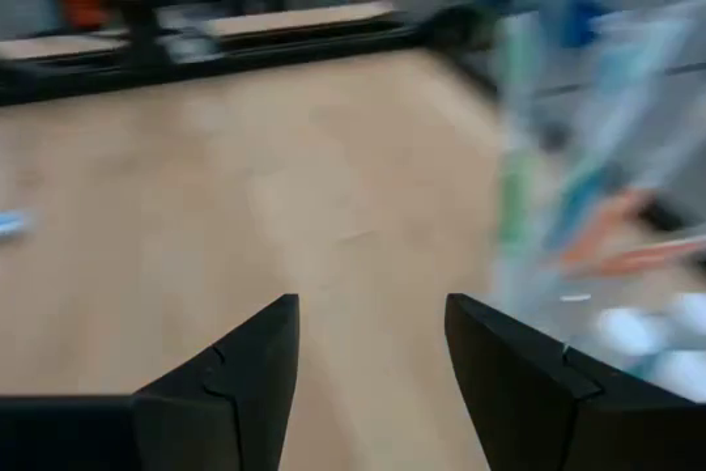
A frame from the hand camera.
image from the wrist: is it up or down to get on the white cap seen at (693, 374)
down
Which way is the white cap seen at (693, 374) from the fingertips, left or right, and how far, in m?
0.128 m right
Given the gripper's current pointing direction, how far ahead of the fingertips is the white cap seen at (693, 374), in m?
approx. 0.036 m
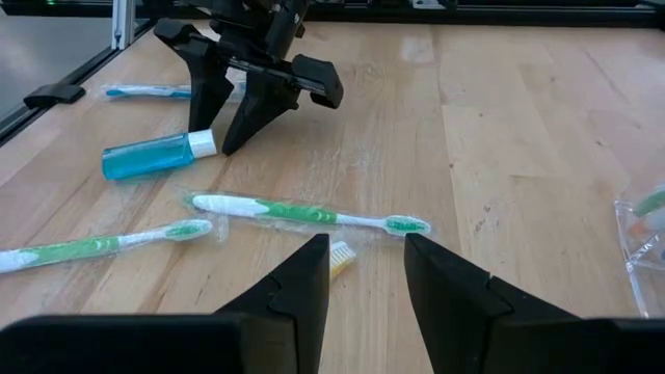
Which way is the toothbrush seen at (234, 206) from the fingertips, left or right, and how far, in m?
0.085 m left
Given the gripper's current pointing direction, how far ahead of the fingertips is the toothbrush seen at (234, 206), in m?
approx. 0.132 m
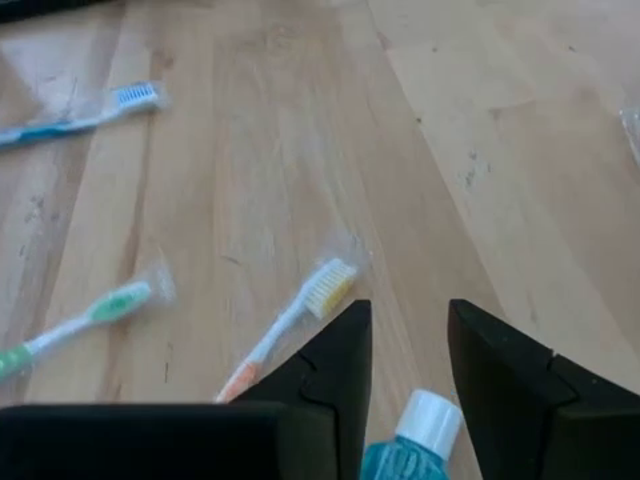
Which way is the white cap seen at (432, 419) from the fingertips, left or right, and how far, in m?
0.014 m right
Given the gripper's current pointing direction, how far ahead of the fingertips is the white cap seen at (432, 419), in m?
approx. 0.033 m
